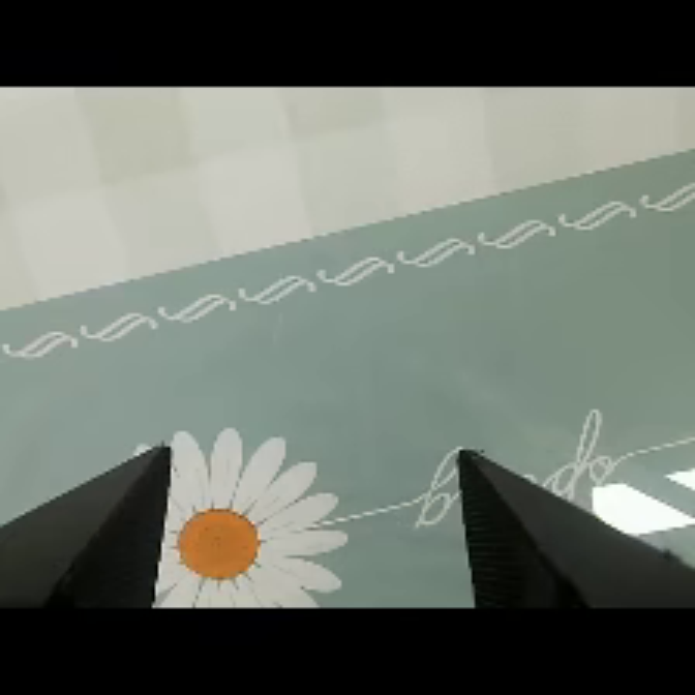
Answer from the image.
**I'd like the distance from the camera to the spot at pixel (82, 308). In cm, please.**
The depth is 31.7 centimeters.

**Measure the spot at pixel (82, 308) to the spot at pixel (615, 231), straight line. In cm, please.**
Roughly 23.1 centimeters.

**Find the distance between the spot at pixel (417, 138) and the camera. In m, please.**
That's 0.304 meters.

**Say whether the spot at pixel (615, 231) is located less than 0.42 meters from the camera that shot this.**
yes

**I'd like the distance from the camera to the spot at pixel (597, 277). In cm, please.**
Close to 32.6 centimeters.

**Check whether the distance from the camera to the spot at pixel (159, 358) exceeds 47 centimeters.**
no

